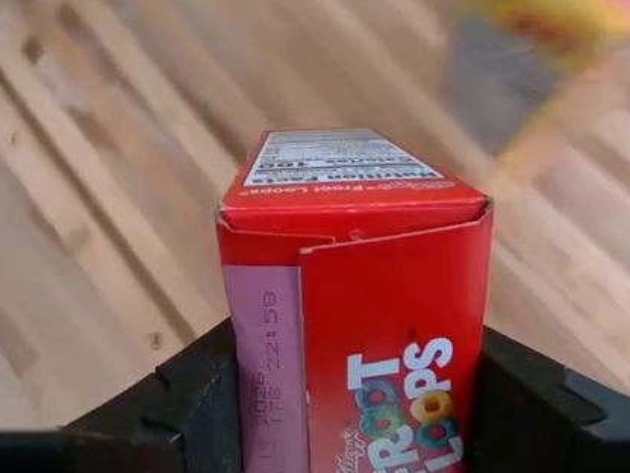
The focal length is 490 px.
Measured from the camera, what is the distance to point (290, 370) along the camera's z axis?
77 millimetres

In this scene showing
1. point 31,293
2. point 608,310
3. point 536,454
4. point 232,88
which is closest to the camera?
point 536,454

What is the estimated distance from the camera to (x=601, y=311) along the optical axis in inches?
14.38

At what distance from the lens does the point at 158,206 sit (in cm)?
25.1

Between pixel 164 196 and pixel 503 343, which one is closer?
pixel 503 343

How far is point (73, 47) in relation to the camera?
265mm

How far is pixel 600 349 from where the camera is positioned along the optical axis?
36.4cm

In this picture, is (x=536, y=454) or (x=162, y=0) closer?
(x=536, y=454)

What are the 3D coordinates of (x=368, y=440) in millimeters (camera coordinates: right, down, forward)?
(9, 35, 84)

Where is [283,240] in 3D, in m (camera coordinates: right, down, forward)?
(-0.005, 0.001, 0.072)

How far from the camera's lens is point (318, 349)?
7.6 centimetres

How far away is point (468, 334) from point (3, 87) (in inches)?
11.56

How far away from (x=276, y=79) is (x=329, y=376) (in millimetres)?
195

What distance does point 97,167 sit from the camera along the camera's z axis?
259 millimetres

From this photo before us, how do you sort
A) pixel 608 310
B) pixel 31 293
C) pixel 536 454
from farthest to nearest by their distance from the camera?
pixel 31 293, pixel 608 310, pixel 536 454

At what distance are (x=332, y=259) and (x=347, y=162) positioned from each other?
38 millimetres

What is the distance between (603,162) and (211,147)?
0.969ft

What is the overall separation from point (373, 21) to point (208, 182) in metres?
0.111

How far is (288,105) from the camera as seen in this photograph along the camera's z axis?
9.52 inches

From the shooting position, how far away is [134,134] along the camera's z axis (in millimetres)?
256

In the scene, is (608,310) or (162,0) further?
(608,310)

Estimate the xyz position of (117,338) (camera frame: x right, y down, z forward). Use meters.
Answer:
(-0.176, 0.091, 0.430)

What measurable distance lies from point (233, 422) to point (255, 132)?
18.4 cm
